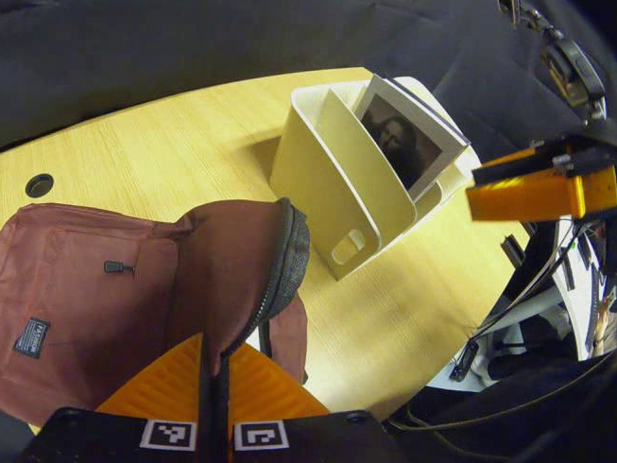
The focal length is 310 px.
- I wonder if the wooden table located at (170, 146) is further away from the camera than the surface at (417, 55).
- no
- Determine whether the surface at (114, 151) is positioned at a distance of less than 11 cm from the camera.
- no
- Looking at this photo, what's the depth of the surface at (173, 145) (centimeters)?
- 23.5 cm
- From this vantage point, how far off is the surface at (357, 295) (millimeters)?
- 230 mm
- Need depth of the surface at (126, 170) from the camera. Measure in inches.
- 8.3 in
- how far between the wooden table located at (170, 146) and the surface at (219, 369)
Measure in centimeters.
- 21.6 cm
